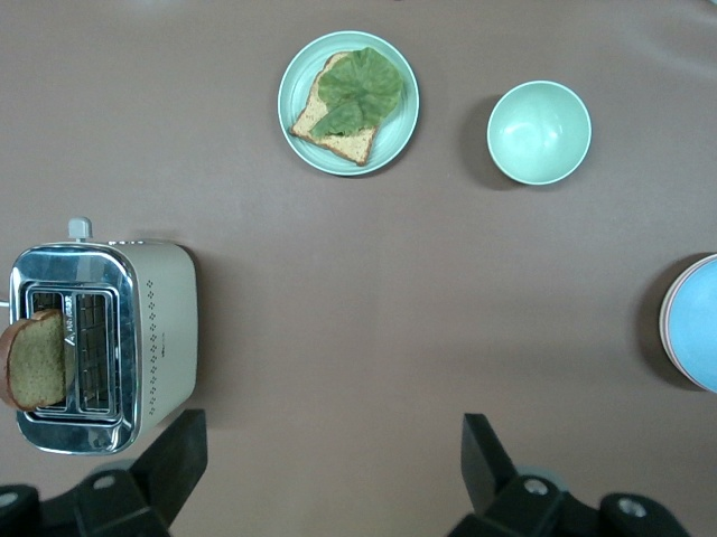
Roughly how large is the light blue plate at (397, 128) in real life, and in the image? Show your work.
Physical size ≈ 20.2 cm
Edge pixels: (348, 31), (348, 175)
Size in pixels = 175 − 31 = 144 px
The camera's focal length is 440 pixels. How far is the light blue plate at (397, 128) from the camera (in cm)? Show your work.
Depth = focal length × physical size ÷ size in pixels = 440 × 20.2 ÷ 144 = 61.7 cm
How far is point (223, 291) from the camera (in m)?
0.667
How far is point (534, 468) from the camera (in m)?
0.656
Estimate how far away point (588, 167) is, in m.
0.620
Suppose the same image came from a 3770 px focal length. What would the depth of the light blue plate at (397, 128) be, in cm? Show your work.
Depth = focal length × physical size ÷ size in pixels = 3770 × 20.2 ÷ 144 = 528.8 cm
